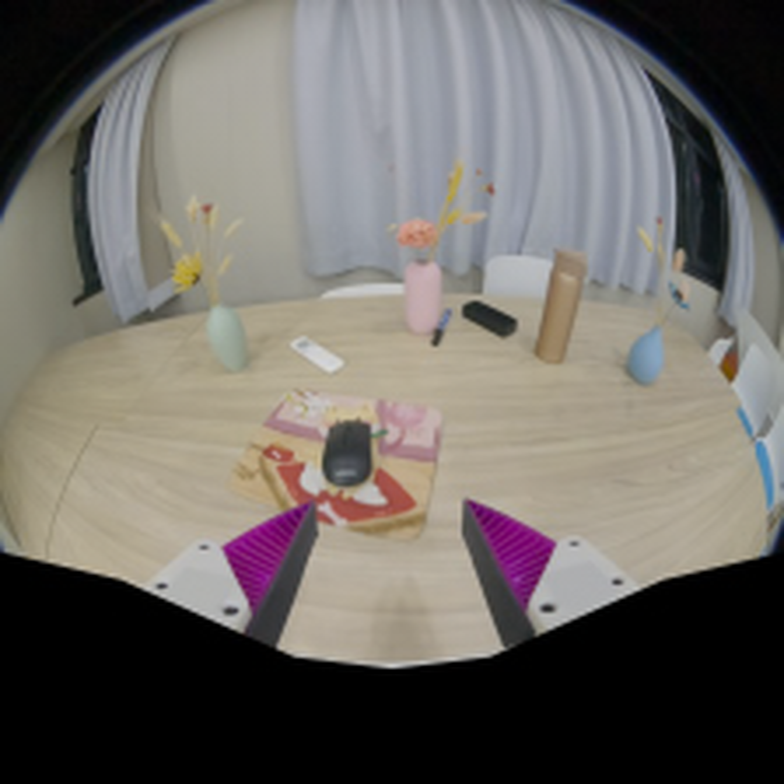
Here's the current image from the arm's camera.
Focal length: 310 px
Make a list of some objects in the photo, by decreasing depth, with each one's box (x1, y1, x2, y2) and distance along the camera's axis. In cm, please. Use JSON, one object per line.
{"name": "white chair", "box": [483, 256, 553, 298], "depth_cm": 105.3}
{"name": "white remote control", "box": [290, 336, 343, 374], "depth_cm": 57.3}
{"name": "pink vase", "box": [406, 262, 441, 336], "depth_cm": 52.7}
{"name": "blue vase", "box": [206, 304, 248, 371], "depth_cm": 47.6}
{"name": "dried flower", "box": [396, 161, 486, 262], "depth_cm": 44.5}
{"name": "blue vase", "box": [626, 326, 665, 385], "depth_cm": 43.3}
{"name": "brown bottle", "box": [536, 248, 588, 364], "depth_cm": 41.3}
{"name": "colorful mouse pad", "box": [231, 392, 441, 539], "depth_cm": 37.6}
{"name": "black computer mouse", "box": [322, 420, 371, 486], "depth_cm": 35.2}

